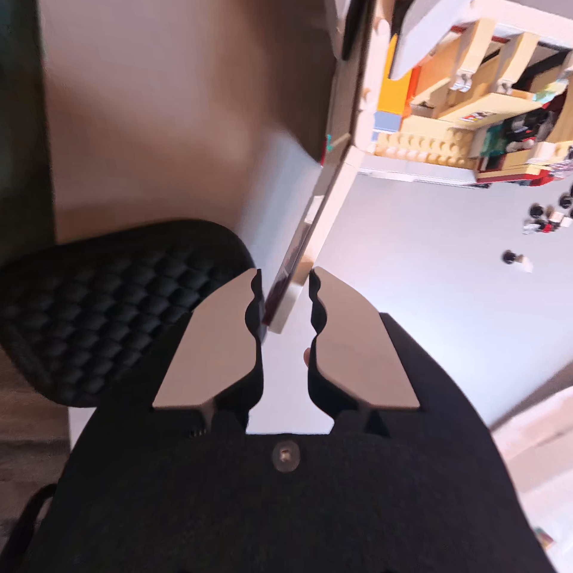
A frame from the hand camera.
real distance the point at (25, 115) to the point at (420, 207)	27 cm
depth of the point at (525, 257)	23 cm
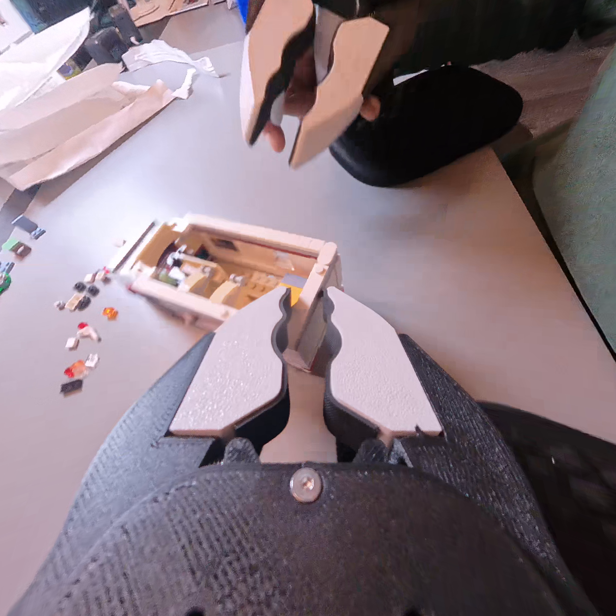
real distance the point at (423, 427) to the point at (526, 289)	18 cm
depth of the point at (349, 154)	26 cm
